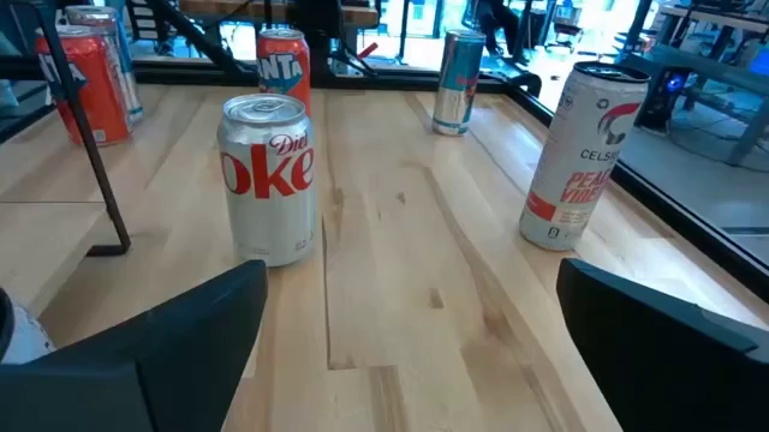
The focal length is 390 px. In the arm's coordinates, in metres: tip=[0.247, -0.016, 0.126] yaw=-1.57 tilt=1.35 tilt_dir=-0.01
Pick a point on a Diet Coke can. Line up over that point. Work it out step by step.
Diet Coke can: pixel (266, 133)
Going straight down, the gripper lands: below the image
Offset right in the image ≈ -0.084 m
Offset up in the image ≈ 0.157 m
Image right, in the arm's axes = (cos(yaw), sin(yaw)) = (cos(-1.57), sin(-1.57)) = (0.001, -1.000)
Image up, in the arm's axes = (-sin(yaw), cos(yaw)) = (1.000, 0.001)
Move = offset right × image right + offset up × image up = -0.084 × (0.001, -1.000) + 0.157 × (1.000, 0.001) = (0.157, 0.084) m
Goal = tip + move = (0.247, -0.016) + (0.157, 0.084) = (0.404, 0.068) m
Length of the move = √(0.157² + 0.084²) = 0.178 m
Lined up already (within 0.02 m)? 0.178 ≥ 0.02, so no
